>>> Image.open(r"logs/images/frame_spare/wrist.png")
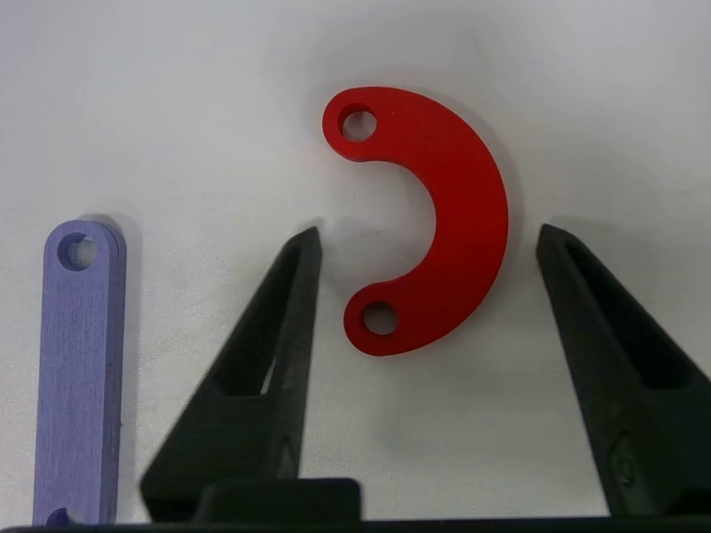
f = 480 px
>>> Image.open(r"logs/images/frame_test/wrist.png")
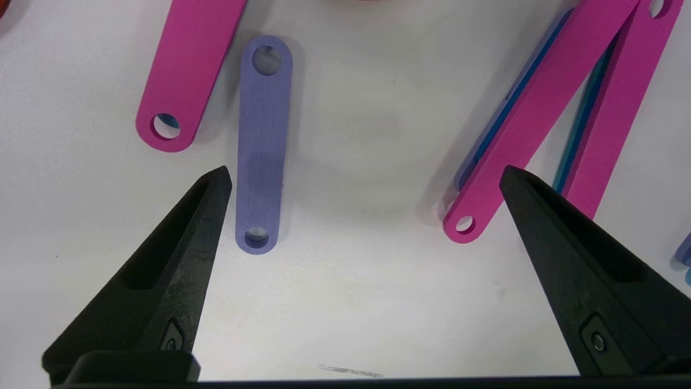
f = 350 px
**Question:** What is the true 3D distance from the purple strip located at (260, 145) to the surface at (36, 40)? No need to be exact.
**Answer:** 8 centimeters

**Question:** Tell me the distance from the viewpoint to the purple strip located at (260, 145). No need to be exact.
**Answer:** 13 centimeters

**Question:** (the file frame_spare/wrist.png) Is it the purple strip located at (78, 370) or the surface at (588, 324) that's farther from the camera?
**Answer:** the purple strip located at (78, 370)

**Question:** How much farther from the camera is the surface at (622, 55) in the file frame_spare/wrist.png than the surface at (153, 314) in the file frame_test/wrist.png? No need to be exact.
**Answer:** 6 centimeters

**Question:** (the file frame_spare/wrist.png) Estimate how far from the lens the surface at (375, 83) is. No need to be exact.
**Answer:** 13 centimeters

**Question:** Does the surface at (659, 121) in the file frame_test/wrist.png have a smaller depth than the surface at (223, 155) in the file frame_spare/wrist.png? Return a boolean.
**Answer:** false

